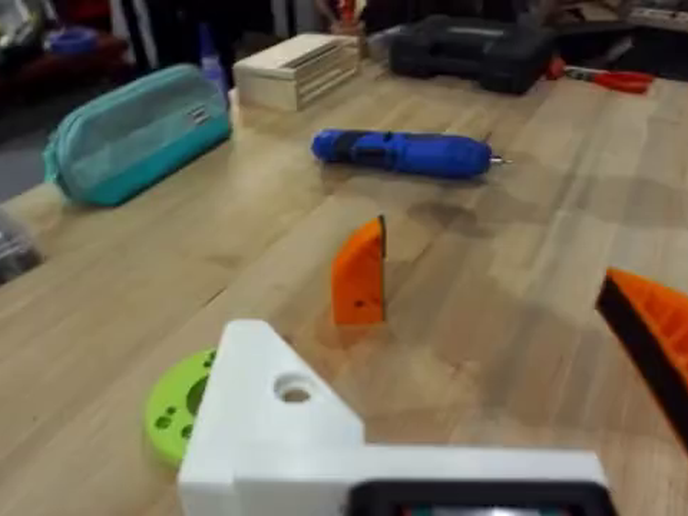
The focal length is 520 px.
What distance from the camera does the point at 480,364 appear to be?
0.379 metres

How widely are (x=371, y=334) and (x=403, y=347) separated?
0.028 metres

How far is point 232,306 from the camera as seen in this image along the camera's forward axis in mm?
440

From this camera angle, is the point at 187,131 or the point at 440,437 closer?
the point at 440,437

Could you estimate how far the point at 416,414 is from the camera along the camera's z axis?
346mm

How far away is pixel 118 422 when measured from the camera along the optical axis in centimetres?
35.5

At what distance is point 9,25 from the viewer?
1.545 m

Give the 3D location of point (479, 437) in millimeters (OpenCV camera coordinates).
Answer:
(87, 116, 332)

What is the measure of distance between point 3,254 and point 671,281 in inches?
23.05

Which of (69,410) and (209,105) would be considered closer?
(69,410)

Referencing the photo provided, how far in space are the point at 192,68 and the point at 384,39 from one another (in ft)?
1.202

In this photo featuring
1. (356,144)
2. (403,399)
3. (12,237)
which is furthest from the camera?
(356,144)

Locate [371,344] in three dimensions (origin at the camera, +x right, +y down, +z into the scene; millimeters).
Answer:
(22, 67, 399)

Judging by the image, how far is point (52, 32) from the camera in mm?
1504

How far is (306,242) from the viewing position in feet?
1.670

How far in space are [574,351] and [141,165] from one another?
19.09 inches

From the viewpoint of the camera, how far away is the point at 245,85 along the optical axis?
2.589 feet

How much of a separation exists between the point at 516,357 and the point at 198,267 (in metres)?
0.289

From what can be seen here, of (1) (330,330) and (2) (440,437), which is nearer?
(2) (440,437)

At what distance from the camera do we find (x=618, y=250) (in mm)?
479

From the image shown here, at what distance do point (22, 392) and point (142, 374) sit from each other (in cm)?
8.3

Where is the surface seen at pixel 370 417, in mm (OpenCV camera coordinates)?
(18, 107, 347)

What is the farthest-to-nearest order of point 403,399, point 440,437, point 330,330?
point 330,330
point 403,399
point 440,437
